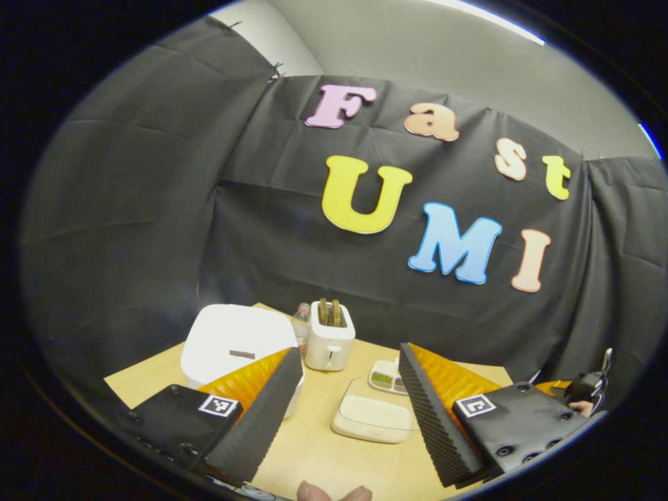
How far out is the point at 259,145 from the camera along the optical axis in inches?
37.41

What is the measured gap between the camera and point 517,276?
25.53 inches

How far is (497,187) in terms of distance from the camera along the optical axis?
70.5 cm

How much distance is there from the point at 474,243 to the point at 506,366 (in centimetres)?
65.7

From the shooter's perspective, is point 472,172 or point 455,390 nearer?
point 455,390

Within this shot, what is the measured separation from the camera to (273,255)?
3.088 feet

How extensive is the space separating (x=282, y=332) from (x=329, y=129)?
3.121 feet

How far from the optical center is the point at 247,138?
964mm

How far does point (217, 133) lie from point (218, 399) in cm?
117.6

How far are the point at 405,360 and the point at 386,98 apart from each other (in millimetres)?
1176

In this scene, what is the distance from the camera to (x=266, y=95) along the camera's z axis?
37.64 inches

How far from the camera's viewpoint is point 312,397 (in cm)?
49.2

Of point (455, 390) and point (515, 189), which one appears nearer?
point (455, 390)

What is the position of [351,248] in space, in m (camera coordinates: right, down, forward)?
(0.067, -0.008, 0.873)

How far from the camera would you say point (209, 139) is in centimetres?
80.3

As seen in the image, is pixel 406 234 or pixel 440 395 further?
pixel 406 234

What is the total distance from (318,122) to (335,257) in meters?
0.735

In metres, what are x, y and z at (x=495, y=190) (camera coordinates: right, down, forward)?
(0.659, -0.290, 0.710)

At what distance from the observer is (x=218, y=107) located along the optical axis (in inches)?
29.49

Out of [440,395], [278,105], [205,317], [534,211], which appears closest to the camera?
[440,395]

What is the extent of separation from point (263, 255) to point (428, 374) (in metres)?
0.929

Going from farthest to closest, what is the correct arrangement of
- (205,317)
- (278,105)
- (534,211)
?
1. (278,105)
2. (534,211)
3. (205,317)

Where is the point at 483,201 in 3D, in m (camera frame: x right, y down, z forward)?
(0.599, -0.230, 0.727)
